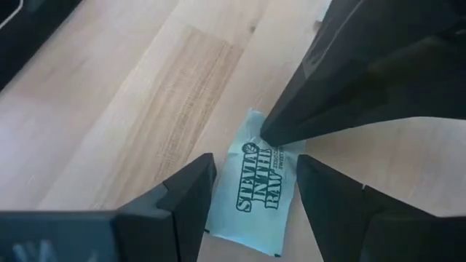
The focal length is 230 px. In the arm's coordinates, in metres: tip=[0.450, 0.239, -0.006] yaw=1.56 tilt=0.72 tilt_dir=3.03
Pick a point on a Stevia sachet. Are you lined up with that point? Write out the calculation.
Stevia sachet: at (256, 191)
Going straight down, the gripper lands at: (256, 169)
Offset right in the image: about 0.000 m
Offset up in the image: about -0.010 m
Image right, in the arm's axes = (cos(yaw), sin(yaw)) = (cos(1.56), sin(1.56)) = (0.011, 1.000)
Image up, in the arm's axes = (-sin(yaw), cos(yaw)) = (-1.000, 0.011)
Move = offset right * image right + offset up * image up = 0.000 * (0.011, 1.000) + (-0.010) * (-1.000, 0.011) = (0.010, 0.000) m
Goal = tip + move = (0.450, 0.239) + (0.010, 0.000) = (0.460, 0.239) m
Length of the move = sqrt(0.010^2 + 0.000^2) = 0.010 m
Lined up (within 0.02 m)? 0.010 < 0.02, so yes
